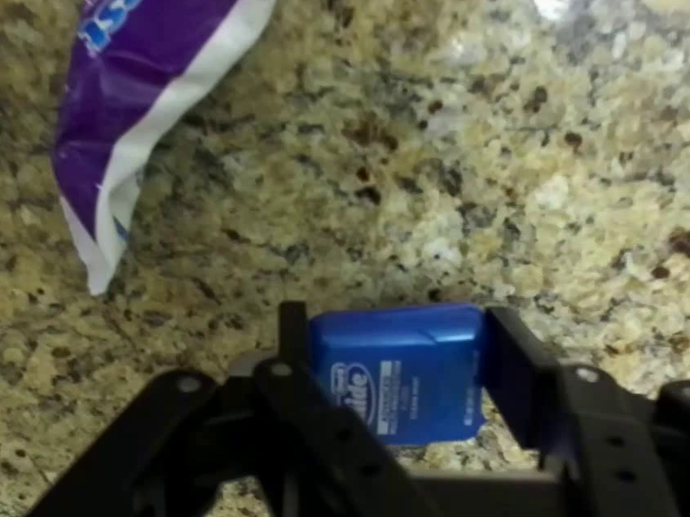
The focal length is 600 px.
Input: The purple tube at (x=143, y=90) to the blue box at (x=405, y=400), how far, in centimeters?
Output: Looks like 10.3 cm.
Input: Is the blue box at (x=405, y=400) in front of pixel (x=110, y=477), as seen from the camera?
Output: no
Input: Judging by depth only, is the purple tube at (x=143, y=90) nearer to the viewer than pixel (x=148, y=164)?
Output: yes
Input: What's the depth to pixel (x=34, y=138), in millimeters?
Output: 179 mm, roughly.
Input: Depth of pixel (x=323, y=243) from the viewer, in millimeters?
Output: That's 189 mm.
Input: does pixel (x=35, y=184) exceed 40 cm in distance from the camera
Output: no
